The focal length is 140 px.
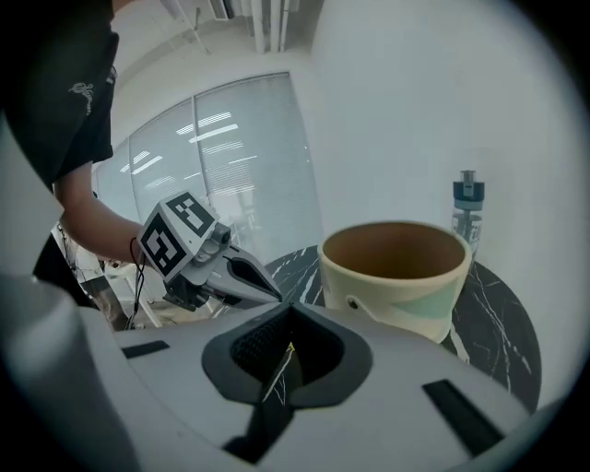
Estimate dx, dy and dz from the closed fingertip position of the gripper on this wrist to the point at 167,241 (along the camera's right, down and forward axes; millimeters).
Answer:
(-117, -46, 1)

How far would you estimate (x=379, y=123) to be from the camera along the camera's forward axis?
604mm

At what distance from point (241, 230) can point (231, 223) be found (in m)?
0.129

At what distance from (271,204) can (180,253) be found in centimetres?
135.4

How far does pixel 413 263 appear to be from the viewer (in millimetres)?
190

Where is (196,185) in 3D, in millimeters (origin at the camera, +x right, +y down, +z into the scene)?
(-1065, -519, 1293)

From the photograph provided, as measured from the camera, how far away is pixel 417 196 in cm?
52.9

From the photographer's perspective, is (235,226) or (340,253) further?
(235,226)

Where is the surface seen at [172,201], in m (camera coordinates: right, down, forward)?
(-0.129, -0.034, 0.118)

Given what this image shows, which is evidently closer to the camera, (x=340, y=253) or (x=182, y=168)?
(x=340, y=253)

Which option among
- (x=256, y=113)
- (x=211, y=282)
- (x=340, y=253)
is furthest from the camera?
(x=256, y=113)

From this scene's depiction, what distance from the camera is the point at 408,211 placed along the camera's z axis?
23.67 inches

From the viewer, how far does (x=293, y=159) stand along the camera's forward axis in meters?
1.299

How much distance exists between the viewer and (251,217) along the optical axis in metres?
1.448

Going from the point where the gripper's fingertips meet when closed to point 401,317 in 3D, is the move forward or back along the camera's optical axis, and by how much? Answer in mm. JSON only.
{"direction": "back", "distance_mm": 22}

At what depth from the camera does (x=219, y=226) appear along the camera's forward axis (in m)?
0.176

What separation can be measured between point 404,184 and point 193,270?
869 millimetres

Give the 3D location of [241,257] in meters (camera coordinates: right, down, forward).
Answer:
(-0.080, 0.037, 0.202)

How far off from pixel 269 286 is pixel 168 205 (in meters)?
0.159

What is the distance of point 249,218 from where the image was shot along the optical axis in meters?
1.450

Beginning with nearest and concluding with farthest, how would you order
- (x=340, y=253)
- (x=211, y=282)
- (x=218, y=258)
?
(x=211, y=282)
(x=218, y=258)
(x=340, y=253)

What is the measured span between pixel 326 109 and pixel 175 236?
158.0cm

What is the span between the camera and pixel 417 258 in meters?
0.182

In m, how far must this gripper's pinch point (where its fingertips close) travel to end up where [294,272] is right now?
0.376

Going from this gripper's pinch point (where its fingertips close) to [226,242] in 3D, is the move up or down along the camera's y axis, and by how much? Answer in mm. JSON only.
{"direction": "up", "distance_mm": 39}

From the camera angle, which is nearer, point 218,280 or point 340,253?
point 218,280

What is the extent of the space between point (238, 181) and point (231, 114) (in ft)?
2.427
